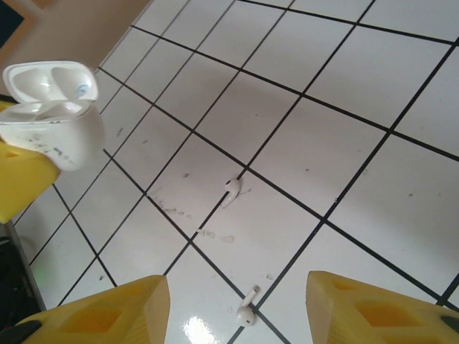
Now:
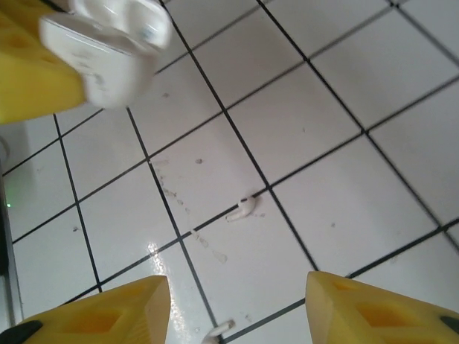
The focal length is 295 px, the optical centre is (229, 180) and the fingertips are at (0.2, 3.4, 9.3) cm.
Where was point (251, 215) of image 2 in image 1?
[240, 194]
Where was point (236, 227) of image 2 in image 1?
[232, 209]
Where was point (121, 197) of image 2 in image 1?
[132, 233]
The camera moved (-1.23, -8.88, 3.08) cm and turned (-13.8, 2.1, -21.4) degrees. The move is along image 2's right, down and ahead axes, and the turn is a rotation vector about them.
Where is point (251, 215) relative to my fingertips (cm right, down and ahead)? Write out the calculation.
Same point in image 1: (240, 194)
Lens distortion: small
Corrected for the turn = (240, 194) rotated by (13.8, -2.1, 21.4) degrees = (237, 125)
Disparity in y = 125 - 215 = -90 px
Pixels from centre = 125 - 180 = -55 px
Depth = (focal length * move down - pixels from centre * move ahead) / disparity = (295 * (-8.88) - (-55) * 3.08) / (-90) = (-2619.6 - (-169.4)) / (-90) = -2450.2 / (-90) = 27.2 cm
Right of the camera = (x - centre x) * depth / focal length = (251 - 229) * 27.2 / 295 = 2.0 cm
Down from the camera = (y - centre y) * depth / focal length = (215 - 180) * 27.2 / 295 = 3.2 cm
From the fingertips = (right, down, depth) - fingertips = (2.0, 3.2, 27.2) - (0.2, 3.4, 9.3) = (1.8, -0.2, 17.9) cm
Between the fingers? no
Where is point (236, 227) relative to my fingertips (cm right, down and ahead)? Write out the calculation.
Same point in image 1: (232, 209)
Lens distortion: small
Corrected for the turn = (232, 209) rotated by (13.8, -2.1, 21.4) degrees = (224, 136)
Disparity in y = 136 - 227 = -91 px
Pixels from centre = 136 - 180 = -44 px
Depth = (focal length * move down - pixels from centre * move ahead) / disparity = (295 * (-8.88) - (-44) * 3.08) / (-91) = (-2619.6 - (-135.52)) / (-91) = -2484.08 / (-91) = 27.3 cm
Right of the camera = (x - centre x) * depth / focal length = (236 - 229) * 27.3 / 295 = 0.6 cm
Down from the camera = (y - centre y) * depth / focal length = (227 - 180) * 27.3 / 295 = 4.3 cm
From the fingertips = (right, down, depth) - fingertips = (0.6, 4.3, 27.3) - (0.2, 3.4, 9.3) = (0.4, 0.9, 18.0) cm
Between the fingers? no
